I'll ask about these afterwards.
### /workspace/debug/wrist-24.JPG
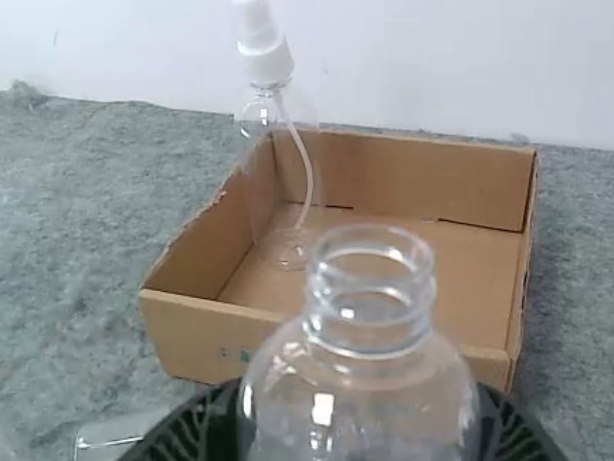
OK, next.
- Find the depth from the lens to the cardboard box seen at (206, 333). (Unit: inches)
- 10.8 inches
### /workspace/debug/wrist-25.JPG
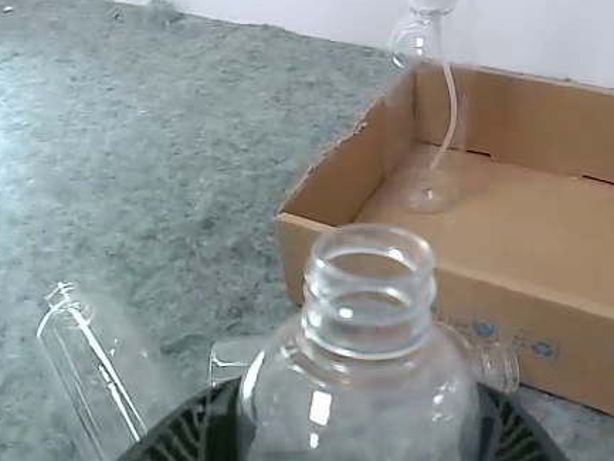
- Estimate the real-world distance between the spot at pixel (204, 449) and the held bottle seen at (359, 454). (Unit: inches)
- 1.0 inches
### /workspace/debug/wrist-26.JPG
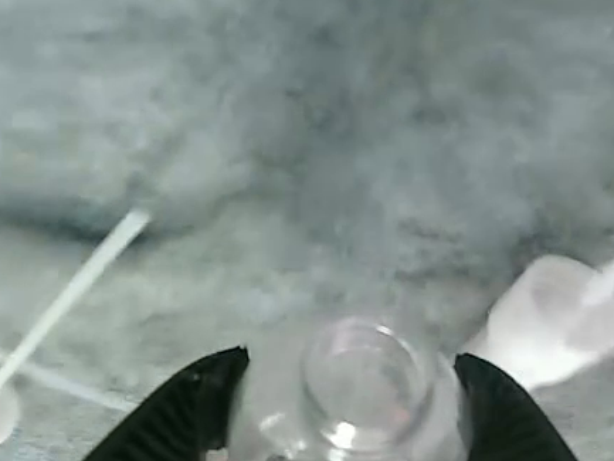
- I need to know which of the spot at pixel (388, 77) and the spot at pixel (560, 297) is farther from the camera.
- The spot at pixel (560, 297)
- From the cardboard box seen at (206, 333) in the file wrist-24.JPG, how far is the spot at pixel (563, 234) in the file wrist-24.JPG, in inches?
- 8.8 inches
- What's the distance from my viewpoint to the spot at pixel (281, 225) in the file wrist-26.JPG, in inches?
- 5.3 inches
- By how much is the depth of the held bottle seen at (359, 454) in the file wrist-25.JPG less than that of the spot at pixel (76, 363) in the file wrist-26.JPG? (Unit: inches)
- 2.9 inches
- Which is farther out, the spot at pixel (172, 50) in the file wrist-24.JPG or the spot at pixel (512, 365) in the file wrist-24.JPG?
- The spot at pixel (172, 50) in the file wrist-24.JPG
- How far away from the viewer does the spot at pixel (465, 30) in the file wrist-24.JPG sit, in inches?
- 16.8 inches
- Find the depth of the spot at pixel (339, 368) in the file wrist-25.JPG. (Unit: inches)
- 4.3 inches
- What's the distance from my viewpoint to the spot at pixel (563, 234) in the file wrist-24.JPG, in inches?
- 14.7 inches
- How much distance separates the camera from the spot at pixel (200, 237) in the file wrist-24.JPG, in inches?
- 12.9 inches
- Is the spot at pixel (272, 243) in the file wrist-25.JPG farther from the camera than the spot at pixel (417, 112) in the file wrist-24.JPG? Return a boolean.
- False
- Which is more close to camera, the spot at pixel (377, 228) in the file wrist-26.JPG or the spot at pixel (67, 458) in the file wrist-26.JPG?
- The spot at pixel (377, 228) in the file wrist-26.JPG
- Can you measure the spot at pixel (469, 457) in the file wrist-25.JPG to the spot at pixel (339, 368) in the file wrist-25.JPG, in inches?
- 1.1 inches
